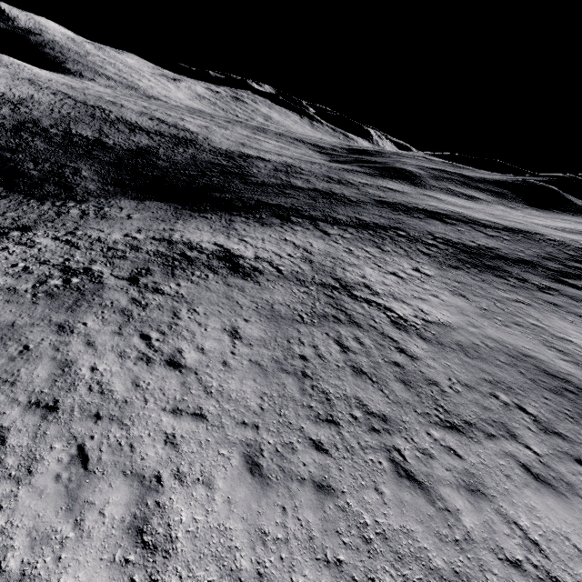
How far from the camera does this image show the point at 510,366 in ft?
45.0

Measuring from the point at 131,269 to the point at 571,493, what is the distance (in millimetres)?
22201

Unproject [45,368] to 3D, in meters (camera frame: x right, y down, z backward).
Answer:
(-8.22, 2.60, -9.73)

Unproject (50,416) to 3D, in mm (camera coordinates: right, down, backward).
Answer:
(-6684, 3500, -8086)

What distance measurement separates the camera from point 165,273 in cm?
1870

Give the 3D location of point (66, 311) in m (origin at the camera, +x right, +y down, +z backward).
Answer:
(-10.19, 0.93, -13.23)

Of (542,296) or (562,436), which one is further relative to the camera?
(542,296)

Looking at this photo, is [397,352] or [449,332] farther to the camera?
[449,332]

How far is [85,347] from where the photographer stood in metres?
11.0

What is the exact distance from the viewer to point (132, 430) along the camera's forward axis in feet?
26.3

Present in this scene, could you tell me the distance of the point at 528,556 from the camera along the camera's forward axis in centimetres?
659

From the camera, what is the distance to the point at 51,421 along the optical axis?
7961 millimetres

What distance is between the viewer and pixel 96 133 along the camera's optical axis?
63.5 m

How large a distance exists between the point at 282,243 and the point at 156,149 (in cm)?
5199

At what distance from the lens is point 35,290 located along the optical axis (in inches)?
583

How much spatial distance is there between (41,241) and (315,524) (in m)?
27.5

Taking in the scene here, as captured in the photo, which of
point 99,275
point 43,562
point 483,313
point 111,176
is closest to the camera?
point 43,562

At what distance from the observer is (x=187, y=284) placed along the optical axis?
1748cm

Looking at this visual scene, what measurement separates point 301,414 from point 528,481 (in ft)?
22.1

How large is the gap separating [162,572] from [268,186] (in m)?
50.2

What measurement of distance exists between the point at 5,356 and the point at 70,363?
217 cm

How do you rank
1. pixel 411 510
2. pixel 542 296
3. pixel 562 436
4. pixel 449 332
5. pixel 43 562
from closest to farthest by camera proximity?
1. pixel 43 562
2. pixel 411 510
3. pixel 562 436
4. pixel 449 332
5. pixel 542 296

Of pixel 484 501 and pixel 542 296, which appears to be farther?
pixel 542 296
